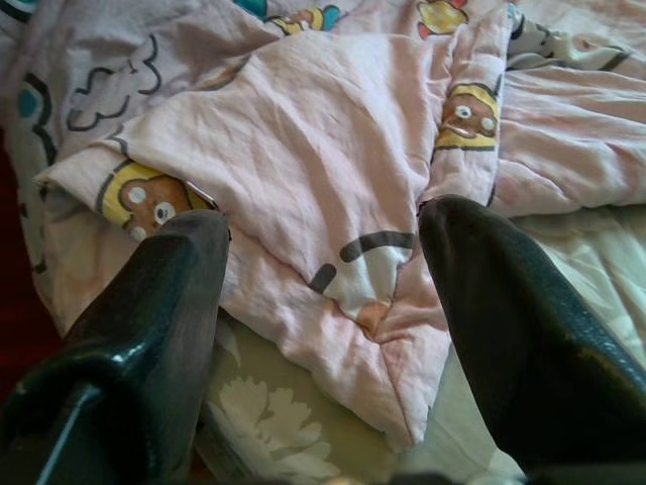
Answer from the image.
I need to know: is the spot at 490,123 nearer the camera than the spot at 317,296 is? Yes or no?
Answer: No.
Is the spot at 329,459 nearer the camera than the spot at 55,266, or is it the reverse?
Answer: The spot at 329,459 is closer.
From the camera's point of view, is the spot at 545,94 or the spot at 299,447 farther away?
Answer: The spot at 545,94.
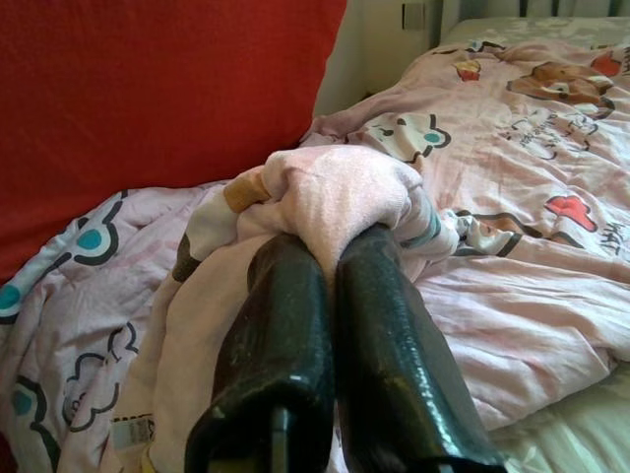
I need to know: is the spot at 237,107 nearer the camera than the spot at 407,236 is? Yes or no?
Answer: No.
Is the spot at 505,35 nearer the camera than the spot at 208,57, or is it the reverse?
Answer: The spot at 208,57 is closer.
From the camera's point of view, is the spot at 483,46 or the spot at 240,92 farther away?
Answer: The spot at 483,46.
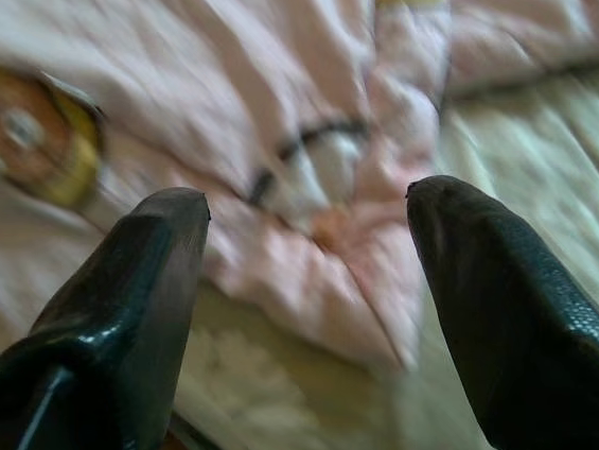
I need to know: is the spot at 267,179 nearer the camera than the spot at 525,275 is? Yes or no?
Answer: No.
Is the spot at 432,238 nearer the camera than the spot at 354,86, or is it the reverse?
Answer: The spot at 432,238 is closer.
From the camera's point of view, is the spot at 115,10 or the spot at 488,430 farther away?
Answer: The spot at 115,10.
